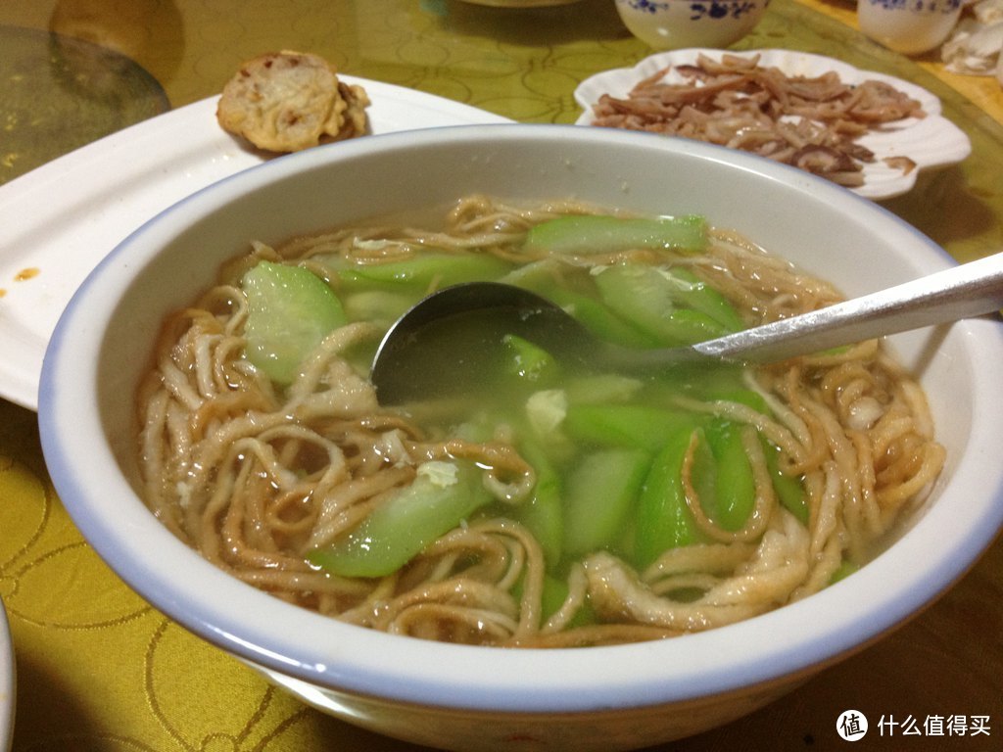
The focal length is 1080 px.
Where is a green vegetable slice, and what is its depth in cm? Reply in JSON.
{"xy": [616, 235], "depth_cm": 36.4}
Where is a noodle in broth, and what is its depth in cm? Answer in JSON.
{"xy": [494, 557], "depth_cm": 28.2}
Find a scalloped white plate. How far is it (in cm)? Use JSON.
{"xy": [884, 144], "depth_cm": 48.8}
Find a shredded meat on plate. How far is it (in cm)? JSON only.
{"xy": [764, 115], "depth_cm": 51.3}
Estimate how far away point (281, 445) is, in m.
0.304
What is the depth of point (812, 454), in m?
0.300
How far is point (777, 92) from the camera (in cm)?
52.4
